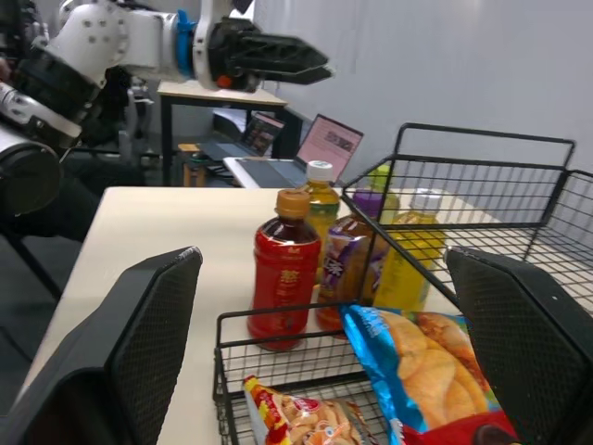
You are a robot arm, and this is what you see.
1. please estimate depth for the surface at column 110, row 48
32.4 cm
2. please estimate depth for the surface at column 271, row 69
32.4 cm
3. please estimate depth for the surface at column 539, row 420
6.7 cm
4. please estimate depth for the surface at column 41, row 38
30.9 cm
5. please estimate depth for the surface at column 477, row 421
21.7 cm
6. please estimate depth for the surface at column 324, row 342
36.9 cm
